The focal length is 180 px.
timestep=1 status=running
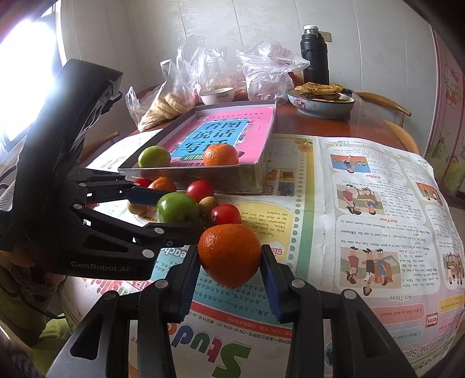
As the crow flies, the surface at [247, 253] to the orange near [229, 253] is 10 mm.
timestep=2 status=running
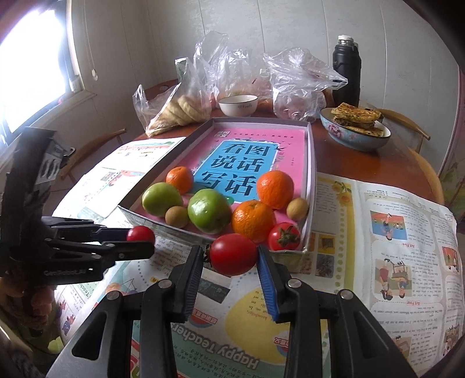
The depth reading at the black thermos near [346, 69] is 350 mm.
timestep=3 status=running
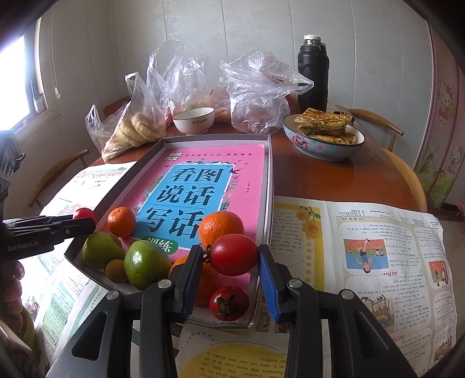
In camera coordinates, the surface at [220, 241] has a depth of 113 mm.
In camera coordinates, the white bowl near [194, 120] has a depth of 390 mm.
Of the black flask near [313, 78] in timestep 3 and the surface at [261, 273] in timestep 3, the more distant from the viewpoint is the black flask near [313, 78] in timestep 3.
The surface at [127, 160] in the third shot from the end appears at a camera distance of 263 mm.
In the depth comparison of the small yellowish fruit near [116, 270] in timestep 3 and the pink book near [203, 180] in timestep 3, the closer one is the small yellowish fruit.
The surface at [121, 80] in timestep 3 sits 955 mm from the camera.
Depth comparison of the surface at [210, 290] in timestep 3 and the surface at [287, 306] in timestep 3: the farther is the surface at [210, 290] in timestep 3.
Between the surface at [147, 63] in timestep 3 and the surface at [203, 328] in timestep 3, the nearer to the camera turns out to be the surface at [203, 328] in timestep 3.
